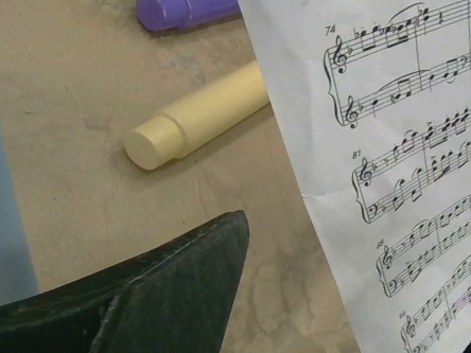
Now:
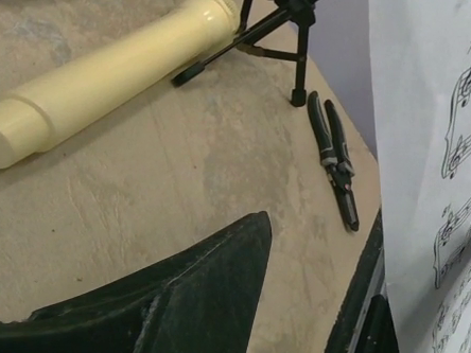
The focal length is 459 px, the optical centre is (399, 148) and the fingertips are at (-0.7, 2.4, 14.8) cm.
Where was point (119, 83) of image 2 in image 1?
[238, 103]
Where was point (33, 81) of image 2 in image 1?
[175, 102]
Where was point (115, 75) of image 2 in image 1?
[235, 97]
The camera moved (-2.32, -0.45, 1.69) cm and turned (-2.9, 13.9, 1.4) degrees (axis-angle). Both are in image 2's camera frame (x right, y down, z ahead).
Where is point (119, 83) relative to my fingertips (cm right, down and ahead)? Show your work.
Same point in image 1: (238, 103)
Lens distortion: small, but the shift is too small to rely on once the turn is undone
Depth ≈ 25.8 cm
Right of the camera ≈ -15.9 cm
Down from the camera ≈ -3.7 cm
From the fingertips = (right, down, depth) - fingertips = (-15.9, -3.7, 25.8) - (-0.7, 2.4, 14.8) = (-15.2, -6.1, 11.0) cm
Between the fingers? no
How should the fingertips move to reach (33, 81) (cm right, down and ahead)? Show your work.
Same point in image 1: (175, 102)
Lens distortion: too large to triangulate
Depth ≈ 21.9 cm
Right of the camera ≈ -17.7 cm
Down from the camera ≈ -3.3 cm
From the fingertips = (right, down, depth) - fingertips = (-17.7, -3.3, 21.9) - (-0.7, 2.4, 14.8) = (-17.0, -5.7, 7.1) cm
Between the fingers? no
